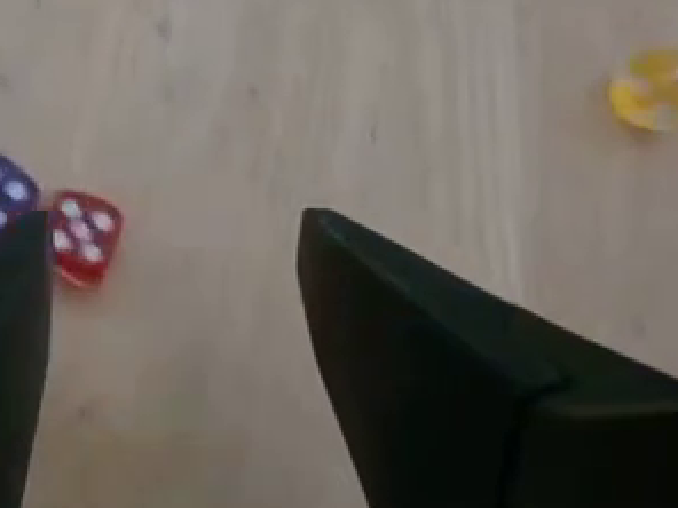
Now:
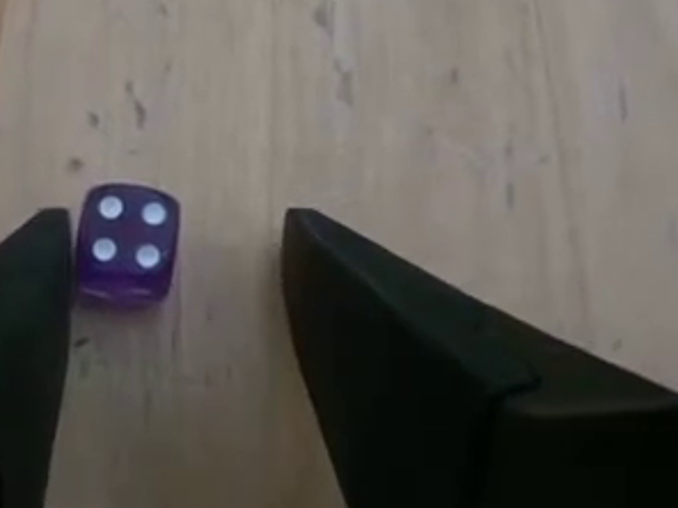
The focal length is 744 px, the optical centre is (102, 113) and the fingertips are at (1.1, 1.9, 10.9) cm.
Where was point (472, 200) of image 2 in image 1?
[245, 187]
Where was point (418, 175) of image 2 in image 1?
[209, 163]
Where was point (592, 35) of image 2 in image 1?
[364, 76]
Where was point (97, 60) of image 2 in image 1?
out of view
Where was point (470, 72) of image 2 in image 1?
[266, 89]
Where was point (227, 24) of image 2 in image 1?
[88, 22]
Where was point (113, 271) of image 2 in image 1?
out of view
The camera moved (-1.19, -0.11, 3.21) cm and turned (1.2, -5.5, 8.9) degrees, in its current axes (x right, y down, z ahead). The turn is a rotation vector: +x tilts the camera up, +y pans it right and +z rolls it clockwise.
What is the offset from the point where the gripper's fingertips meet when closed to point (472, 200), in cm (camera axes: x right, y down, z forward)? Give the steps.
In image 1: (245, 187)
Lens distortion: small
Corrected for the turn = (245, 187) rotated by (-1.2, 5.5, -8.9) degrees = (332, 175)
Parallax in x = 332 − 472 = -140 px
Pixels from centre = 332 − 102 = 230 px
Depth = (focal length × move right − pixels from centre × move ahead) / parallax = (744 × (-1.19) − 230 × 3.21) / (-140) = (-885.36 − 738.3) / (-140) = -1623.66 / (-140) = 11.6 cm
Right of the camera = (x − centre x) × depth / focal length = (472 − 102) × 11.6 / 744 = 5.8 cm
Down from the camera = (y − centre y) × depth / focal length = (200 − 113) × 11.6 / 744 = 1.4 cm
Offset = (right, down, depth) − fingertips = (5.8, 1.4, 11.6) − (1.1, 1.9, 10.9) = (4.7, -0.5, 0.7) cm
Is that point where the fingertips would close? maybe
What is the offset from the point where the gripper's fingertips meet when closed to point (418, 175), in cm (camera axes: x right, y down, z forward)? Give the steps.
In image 1: (209, 163)
Lens distortion: small
Corrected for the turn = (209, 163) rotated by (-1.2, 5.5, -8.9) degrees = (291, 157)
Parallax in x = 291 − 418 = -127 px
Pixels from centre = 291 − 102 = 189 px
Depth = (focal length × move right − pixels from centre × move ahead) / parallax = (744 × (-1.19) − 189 × 3.21) / (-127) = (-885.36 − 606.69) / (-127) = -1492.05 / (-127) = 11.7 cm
Right of the camera = (x − centre x) × depth / focal length = (418 − 102) × 11.7 / 744 = 5.0 cm
Down from the camera = (y − centre y) × depth / focal length = (175 − 113) × 11.7 / 744 = 1.0 cm
Offset = (right, down, depth) − fingertips = (5.0, 1.0, 11.7) − (1.1, 1.9, 10.9) = (3.9, -0.9, 0.8) cm
Is that point where the fingertips would close? maybe
